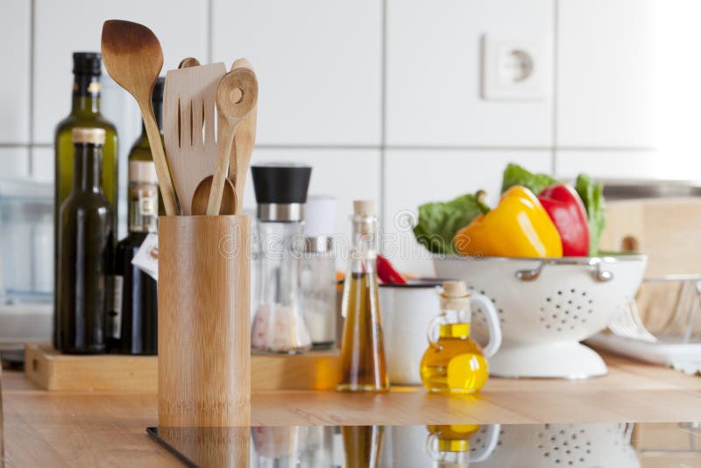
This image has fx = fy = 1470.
Give me the longest visible dimension of the glass oil bottle at column 362, row 309. Round it.
Answer: 20 cm
Any idea how wide the wooden utensil holder at column 203, row 321 is? Round it.
Answer: 8 cm
How wide should I open the fingers to get around the dark green olive oil bottle at column 64, row 141? Round it.
Answer: 7 cm
Give me the longest visible dimension of the wooden utensil holder at column 203, row 321. Round it.
Answer: 18 cm
The dark green olive oil bottle at column 64, row 141 — how long is it? Round it.
Answer: 32 cm
